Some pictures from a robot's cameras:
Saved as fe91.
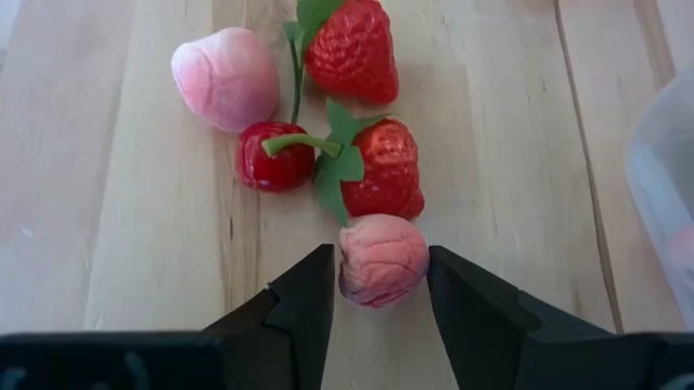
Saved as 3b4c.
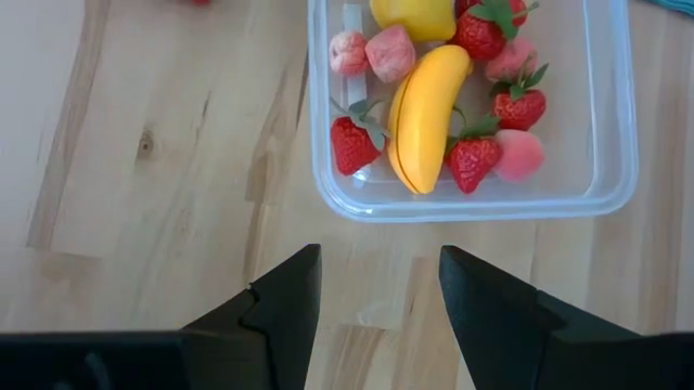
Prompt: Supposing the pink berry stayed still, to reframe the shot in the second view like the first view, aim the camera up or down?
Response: up

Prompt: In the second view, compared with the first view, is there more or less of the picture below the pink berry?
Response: more

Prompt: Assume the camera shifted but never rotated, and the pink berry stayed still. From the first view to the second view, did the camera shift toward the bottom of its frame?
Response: yes

